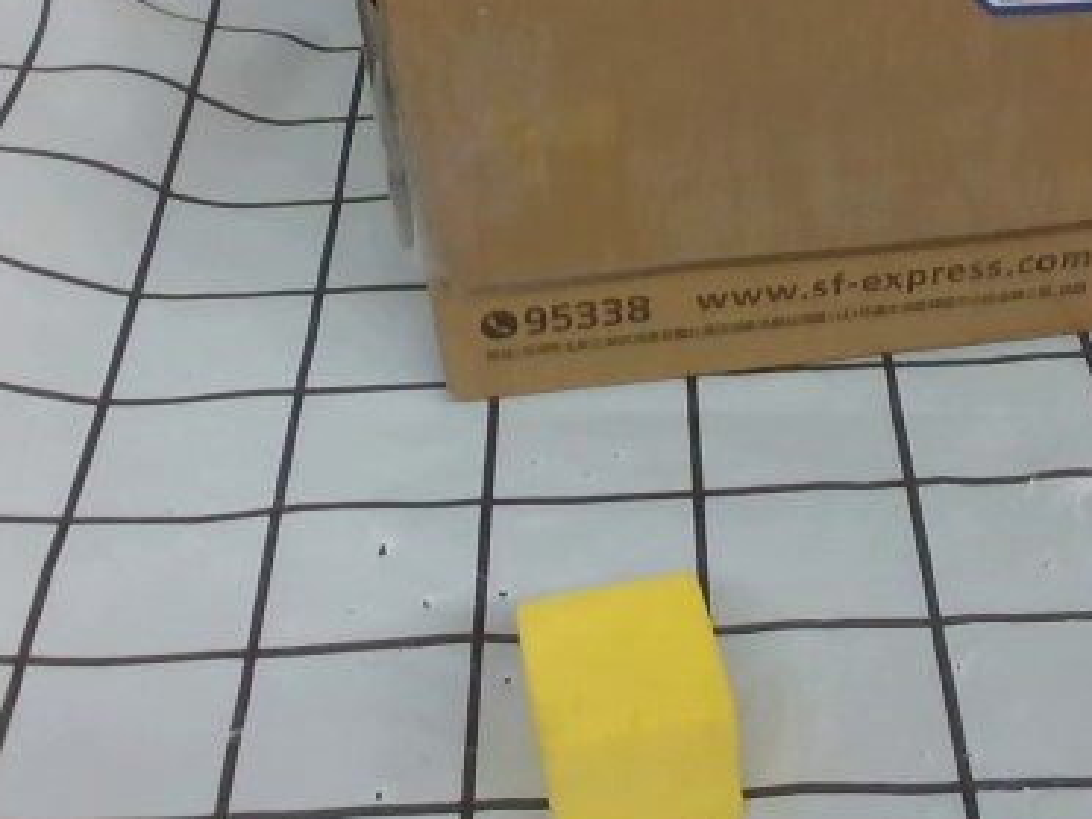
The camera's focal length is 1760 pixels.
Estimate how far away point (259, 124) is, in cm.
53.1
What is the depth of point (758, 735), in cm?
35.6
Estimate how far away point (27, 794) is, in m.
0.358
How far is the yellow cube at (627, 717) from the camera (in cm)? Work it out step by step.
Real span ≈ 3.6 cm
Opposite edges: (538, 734), (732, 698)
Apparent span = √((732 - 538)² + (734 - 698)²) = 197 px
Distance = focal length × real span / apparent span = 1760 × 3.6 / 197 = 32.2 cm
